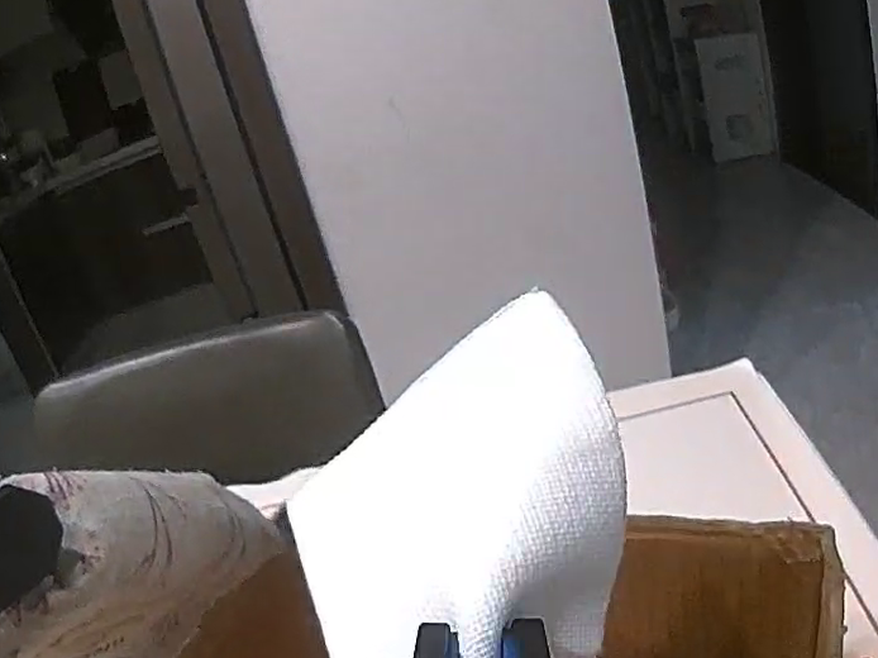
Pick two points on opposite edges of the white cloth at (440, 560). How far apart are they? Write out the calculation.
Actual size ≈ 6.2 cm
Opposite edges: (326, 644), (617, 432)
Size in the image = √((617 − 326)² + (644 − 432)²) = 360 px
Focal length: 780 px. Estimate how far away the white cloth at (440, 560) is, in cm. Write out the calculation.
Distance from the camera = focal length × actual size ÷ size in the image = 780 × 6.2 ÷ 360 = 13.4 cm
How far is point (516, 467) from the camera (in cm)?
12.8
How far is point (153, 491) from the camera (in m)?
0.155
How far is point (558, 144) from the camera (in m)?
1.274
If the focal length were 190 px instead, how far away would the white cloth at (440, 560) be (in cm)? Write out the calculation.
Distance from the camera = focal length × actual size ÷ size in the image = 190 × 6.2 ÷ 360 = 3.3 cm
